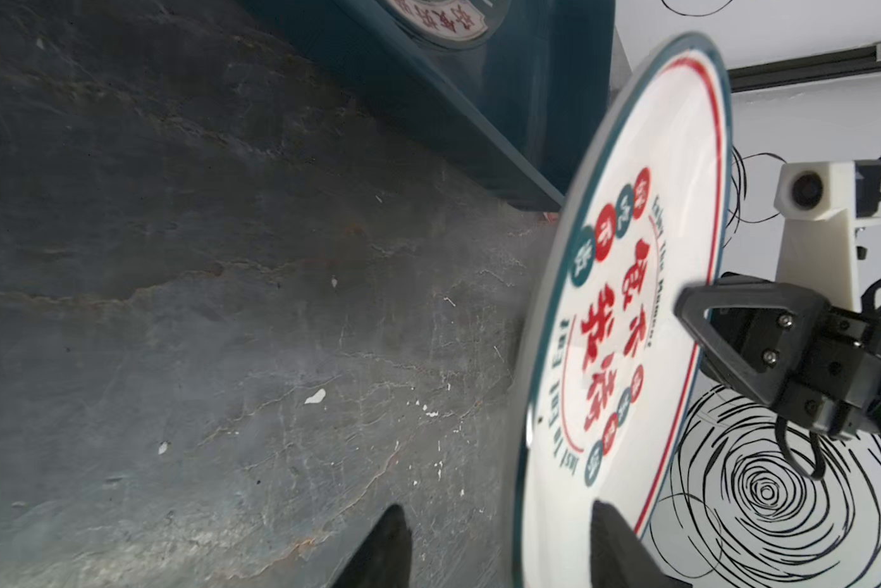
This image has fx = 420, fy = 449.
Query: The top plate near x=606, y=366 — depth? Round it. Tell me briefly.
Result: Approximately 17 cm.
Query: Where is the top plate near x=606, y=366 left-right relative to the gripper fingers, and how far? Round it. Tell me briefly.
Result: 4 cm to the right or so.
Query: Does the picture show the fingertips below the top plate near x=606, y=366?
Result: Yes.
